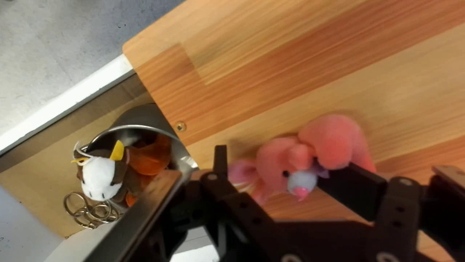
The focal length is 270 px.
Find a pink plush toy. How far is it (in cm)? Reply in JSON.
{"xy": [284, 170], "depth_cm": 15.3}
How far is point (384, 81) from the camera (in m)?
0.148
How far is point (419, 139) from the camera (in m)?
0.157
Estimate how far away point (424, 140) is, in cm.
15.7
